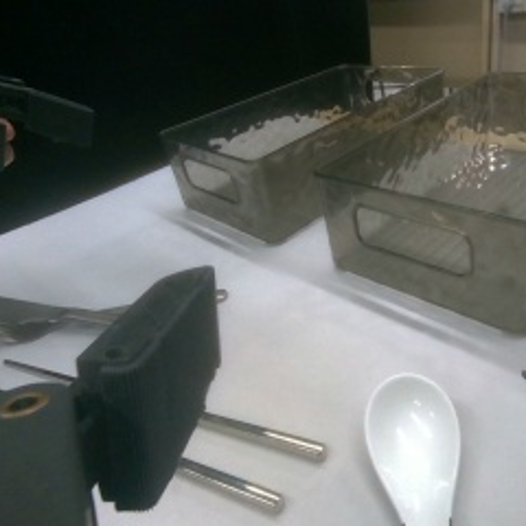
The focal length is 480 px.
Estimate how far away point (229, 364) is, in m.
0.288
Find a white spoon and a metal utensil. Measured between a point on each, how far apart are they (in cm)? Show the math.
White spoon: pixel (413, 426), depth ≈ 22.8 cm
Metal utensil: pixel (257, 496), depth ≈ 21.4 cm
Difference in the image plane ≈ 7.7 cm
Depth difference = 22.8 - 21.4 = 1.4 cm
Distance = √(difference in the image plane² + depth difference²) = √(7.7² + 1.4²) = 7.8 cm
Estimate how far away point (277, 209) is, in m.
0.382
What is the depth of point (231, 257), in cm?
39.2
